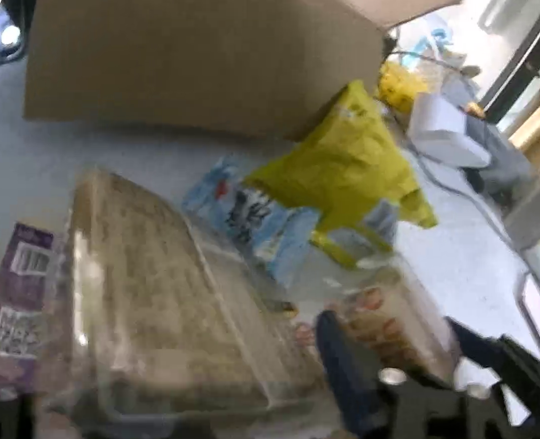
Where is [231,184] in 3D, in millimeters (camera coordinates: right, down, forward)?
(-24, -22, 187)

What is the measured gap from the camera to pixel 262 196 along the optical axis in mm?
183

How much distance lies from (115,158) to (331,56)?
177mm

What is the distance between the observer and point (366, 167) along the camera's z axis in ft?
0.601

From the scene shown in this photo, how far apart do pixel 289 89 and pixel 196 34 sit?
0.075 meters

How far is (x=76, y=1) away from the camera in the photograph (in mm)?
122

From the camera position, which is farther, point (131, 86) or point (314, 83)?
point (314, 83)

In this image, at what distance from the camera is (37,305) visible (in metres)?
0.096

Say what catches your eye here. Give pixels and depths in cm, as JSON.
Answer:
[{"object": "purple packet", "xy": [16, 311], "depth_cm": 8.6}]

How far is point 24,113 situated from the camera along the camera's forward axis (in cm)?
13.9

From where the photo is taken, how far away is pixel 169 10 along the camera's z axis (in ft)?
0.492

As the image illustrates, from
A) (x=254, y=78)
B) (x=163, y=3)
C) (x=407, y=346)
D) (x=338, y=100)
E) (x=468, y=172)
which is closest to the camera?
(x=407, y=346)

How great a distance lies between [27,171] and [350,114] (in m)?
0.230

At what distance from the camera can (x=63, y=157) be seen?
0.182 metres

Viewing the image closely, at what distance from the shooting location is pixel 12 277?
97 mm

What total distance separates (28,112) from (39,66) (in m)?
0.030

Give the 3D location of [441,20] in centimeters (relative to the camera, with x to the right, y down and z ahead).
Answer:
(32.3, -36.7, 41.2)

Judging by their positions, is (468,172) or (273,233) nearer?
(273,233)
